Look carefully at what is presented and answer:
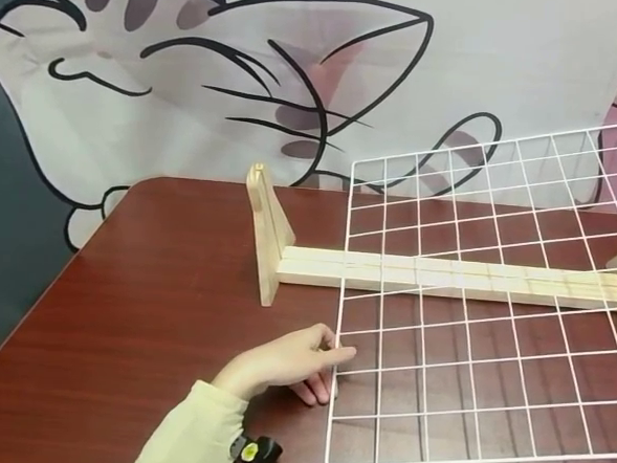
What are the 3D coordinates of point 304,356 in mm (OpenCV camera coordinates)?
(-1, 129, 481)

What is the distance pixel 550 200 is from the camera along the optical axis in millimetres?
734

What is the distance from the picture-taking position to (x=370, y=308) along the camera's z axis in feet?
2.012

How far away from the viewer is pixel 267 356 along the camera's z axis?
470mm

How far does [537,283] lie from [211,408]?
15.63 inches

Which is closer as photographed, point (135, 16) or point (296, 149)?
point (135, 16)

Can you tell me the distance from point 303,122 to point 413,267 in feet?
0.913

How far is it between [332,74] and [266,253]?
27.1cm

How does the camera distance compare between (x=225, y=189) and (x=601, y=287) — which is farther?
(x=225, y=189)

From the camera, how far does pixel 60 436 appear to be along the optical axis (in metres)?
0.561

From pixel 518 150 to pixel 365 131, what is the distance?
228mm

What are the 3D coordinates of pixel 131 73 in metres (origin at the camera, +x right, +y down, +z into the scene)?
(-0.223, -0.227, 0.679)

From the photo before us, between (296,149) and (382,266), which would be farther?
(296,149)

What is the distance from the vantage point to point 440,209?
757 millimetres

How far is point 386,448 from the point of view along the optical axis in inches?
19.82

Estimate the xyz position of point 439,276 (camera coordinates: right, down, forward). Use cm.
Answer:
(16.7, 6.5, 61.5)

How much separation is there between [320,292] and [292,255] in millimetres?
64

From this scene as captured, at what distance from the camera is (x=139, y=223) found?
2.544 ft

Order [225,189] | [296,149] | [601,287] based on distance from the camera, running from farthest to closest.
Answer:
[225,189]
[296,149]
[601,287]

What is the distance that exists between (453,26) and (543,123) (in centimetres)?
20.6

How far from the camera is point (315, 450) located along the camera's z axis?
0.508m

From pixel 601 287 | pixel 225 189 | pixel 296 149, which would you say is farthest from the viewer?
pixel 225 189

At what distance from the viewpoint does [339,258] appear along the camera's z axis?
0.634 m
